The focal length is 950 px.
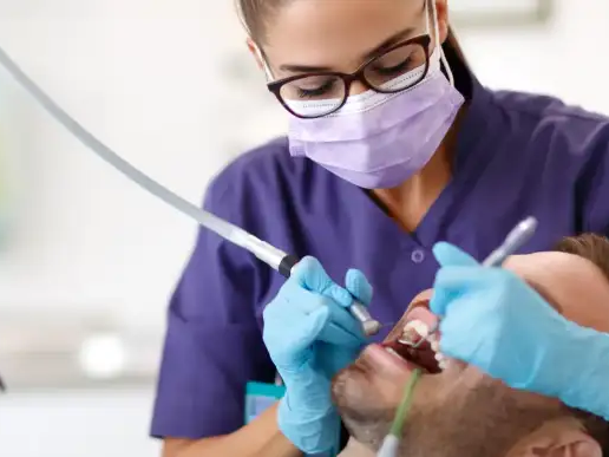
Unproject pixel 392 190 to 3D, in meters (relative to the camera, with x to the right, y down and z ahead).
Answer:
(0.11, -0.05, 1.18)

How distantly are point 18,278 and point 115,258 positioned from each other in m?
0.17

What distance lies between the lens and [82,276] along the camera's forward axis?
5.37ft

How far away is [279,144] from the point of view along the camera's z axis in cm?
125

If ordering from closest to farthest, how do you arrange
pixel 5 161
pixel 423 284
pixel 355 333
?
1. pixel 355 333
2. pixel 423 284
3. pixel 5 161

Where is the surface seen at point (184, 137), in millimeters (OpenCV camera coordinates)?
(-208, -158, 1637)

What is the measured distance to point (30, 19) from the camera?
1.59 meters

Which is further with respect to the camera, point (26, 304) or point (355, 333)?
point (26, 304)

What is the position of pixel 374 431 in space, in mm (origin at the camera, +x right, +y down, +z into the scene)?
(68, 199, 943)

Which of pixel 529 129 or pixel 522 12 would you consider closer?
pixel 529 129

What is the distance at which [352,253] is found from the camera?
1154 mm

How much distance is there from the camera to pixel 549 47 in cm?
162

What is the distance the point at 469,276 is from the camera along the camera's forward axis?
0.83 meters

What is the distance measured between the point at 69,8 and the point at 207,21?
0.24 metres

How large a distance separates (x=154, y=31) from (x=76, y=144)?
0.78ft

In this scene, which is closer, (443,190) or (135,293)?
(443,190)

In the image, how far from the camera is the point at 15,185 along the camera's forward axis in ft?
5.26

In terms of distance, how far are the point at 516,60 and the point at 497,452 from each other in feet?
2.82

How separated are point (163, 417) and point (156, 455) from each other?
0.49 meters

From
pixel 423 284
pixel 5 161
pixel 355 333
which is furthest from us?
pixel 5 161

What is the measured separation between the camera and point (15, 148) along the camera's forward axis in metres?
1.60

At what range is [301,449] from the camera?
102 centimetres

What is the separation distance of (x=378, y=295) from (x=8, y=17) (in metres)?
0.86
